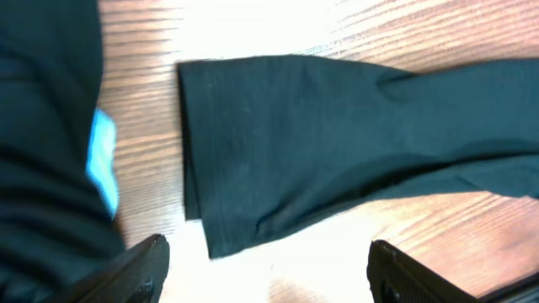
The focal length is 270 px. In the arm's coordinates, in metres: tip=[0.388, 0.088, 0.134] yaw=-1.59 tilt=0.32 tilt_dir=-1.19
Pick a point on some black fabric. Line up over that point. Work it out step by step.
Black fabric: at (322, 135)
Going straight down, the gripper lands at: (217, 137)
Gap right in the picture: about 0.098 m
Gap up in the picture: about -0.005 m
Picture right, in the arm's axes = (cos(yaw), sin(yaw)) = (cos(-1.59), sin(-1.59)) = (-0.019, -1.000)
Picture up, in the arm's axes = (-sin(yaw), cos(yaw)) = (1.000, -0.019)
Move = gap right * picture right + gap up * picture up = 0.098 * (-0.019, -1.000) + (-0.005) * (1.000, -0.019) = (-0.007, -0.098) m
Goal = tip + move = (0.388, 0.088) + (-0.007, -0.098) = (0.381, -0.010) m
Length of the move = sqrt((-0.007)^2 + (-0.098)^2) = 0.098 m
Already lined up (within 0.02 m)? 0.098 >= 0.02, so no
